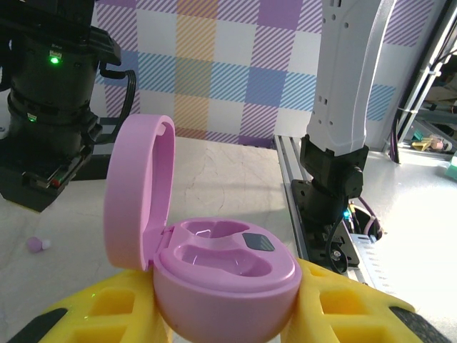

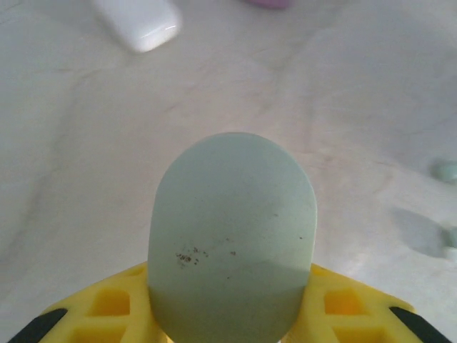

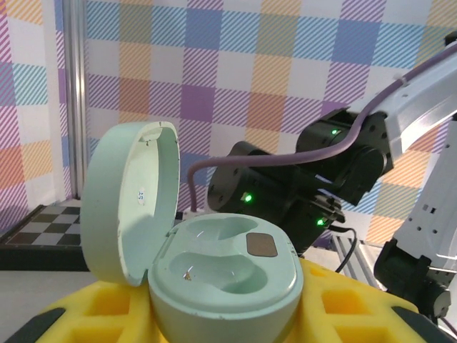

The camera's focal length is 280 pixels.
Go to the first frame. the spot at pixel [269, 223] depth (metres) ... 0.448
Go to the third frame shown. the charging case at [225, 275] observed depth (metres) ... 0.071
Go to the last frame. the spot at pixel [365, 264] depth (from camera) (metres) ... 0.620
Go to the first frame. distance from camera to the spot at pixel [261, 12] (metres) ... 0.595
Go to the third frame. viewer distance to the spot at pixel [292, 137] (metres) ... 0.702
